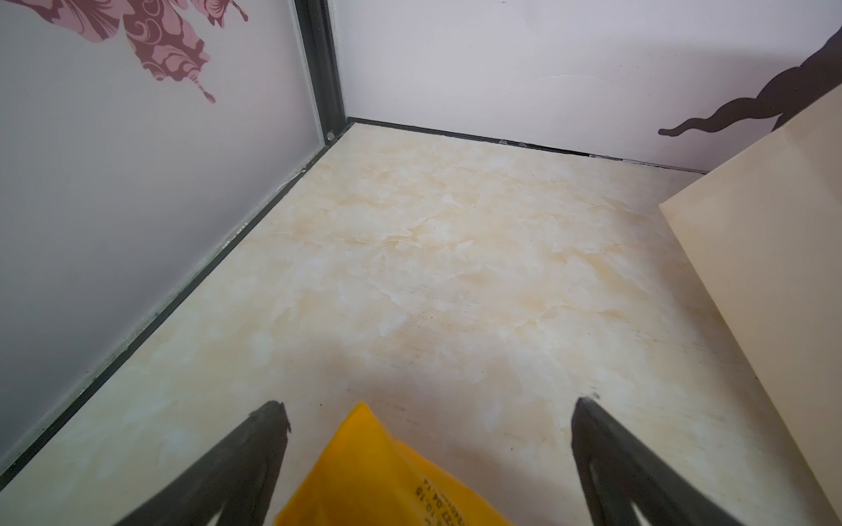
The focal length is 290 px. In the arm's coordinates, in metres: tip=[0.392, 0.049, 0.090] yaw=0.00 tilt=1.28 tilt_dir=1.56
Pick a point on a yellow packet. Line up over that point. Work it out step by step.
Yellow packet: at (387, 478)
Where the gripper would land: (420, 481)
Error right in the image ≈ -0.011 m
Error up in the image ≈ -0.012 m
Image right, in the arm's axes = (cos(yaw), sin(yaw)) = (cos(0.00), sin(0.00)) = (1.000, 0.000)
Image up, in the arm's axes = (-sin(yaw), cos(yaw)) = (0.000, 1.000)
Move = error right × image right + error up × image up = -0.011 × (1.000, 0.000) + (-0.012) × (0.000, 1.000) = (-0.011, -0.012) m
Target = tip + move = (0.392, 0.049) + (-0.011, -0.012) = (0.381, 0.037) m
Distance to move = √((-0.011)² + (-0.012)²) = 0.016 m
Lined up before moving (within 0.02 m)? 0.016 < 0.02, so yes
